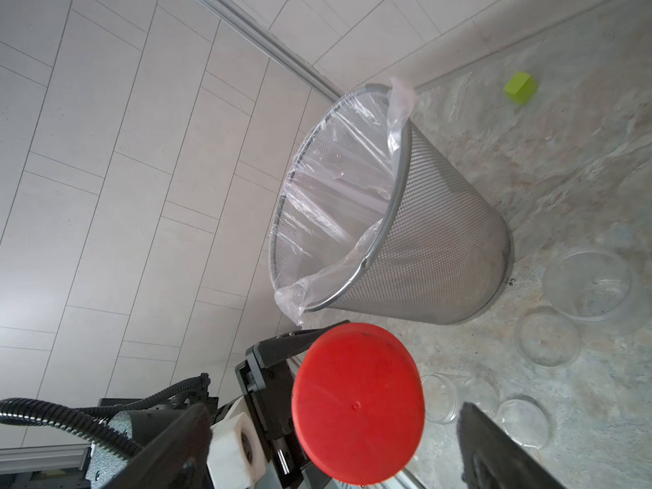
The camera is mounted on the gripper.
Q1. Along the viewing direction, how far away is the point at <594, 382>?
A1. 300 millimeters

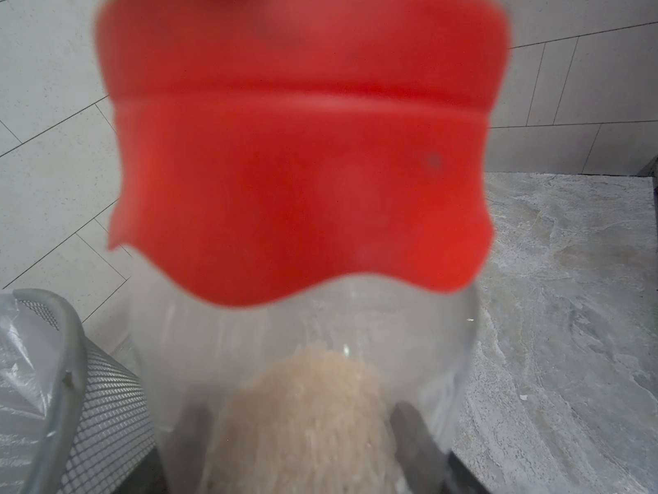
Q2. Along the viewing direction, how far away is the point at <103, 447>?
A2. 94 millimeters

